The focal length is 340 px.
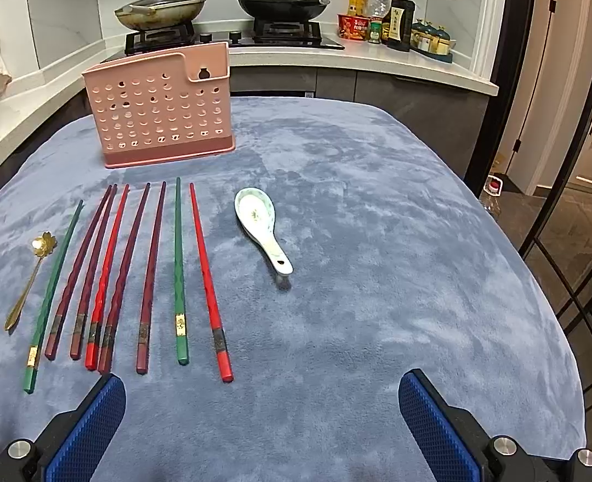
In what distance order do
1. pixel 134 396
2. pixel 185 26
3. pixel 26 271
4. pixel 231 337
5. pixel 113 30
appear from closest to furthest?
pixel 134 396, pixel 231 337, pixel 26 271, pixel 185 26, pixel 113 30

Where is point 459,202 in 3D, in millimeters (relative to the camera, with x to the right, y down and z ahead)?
(196, -50, 375)

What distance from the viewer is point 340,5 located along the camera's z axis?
1.226 meters

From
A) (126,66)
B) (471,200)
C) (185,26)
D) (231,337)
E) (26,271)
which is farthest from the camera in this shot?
(185,26)

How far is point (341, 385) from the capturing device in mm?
204

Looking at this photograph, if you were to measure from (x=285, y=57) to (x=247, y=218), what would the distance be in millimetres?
728

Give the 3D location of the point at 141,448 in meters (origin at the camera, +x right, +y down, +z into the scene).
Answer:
(-0.091, 0.122, 0.159)

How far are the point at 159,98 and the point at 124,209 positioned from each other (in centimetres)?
14.7

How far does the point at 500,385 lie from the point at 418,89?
3.251 ft

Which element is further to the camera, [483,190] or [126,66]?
[483,190]

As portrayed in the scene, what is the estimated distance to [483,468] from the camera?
0.187 feet

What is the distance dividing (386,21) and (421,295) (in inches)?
51.39

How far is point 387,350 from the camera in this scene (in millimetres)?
226

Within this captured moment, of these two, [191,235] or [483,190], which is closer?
[191,235]

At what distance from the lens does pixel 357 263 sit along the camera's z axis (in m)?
0.289

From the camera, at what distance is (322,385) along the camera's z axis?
0.669 feet

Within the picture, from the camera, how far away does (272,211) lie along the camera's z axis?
0.324 m

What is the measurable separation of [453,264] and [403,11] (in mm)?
1168

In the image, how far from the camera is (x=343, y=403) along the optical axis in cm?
19.5

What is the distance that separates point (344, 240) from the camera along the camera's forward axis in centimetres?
30.9

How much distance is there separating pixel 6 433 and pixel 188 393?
0.146 meters

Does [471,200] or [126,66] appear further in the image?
[471,200]

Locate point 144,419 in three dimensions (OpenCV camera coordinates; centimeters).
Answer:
(-9.3, 10.9, 17.5)
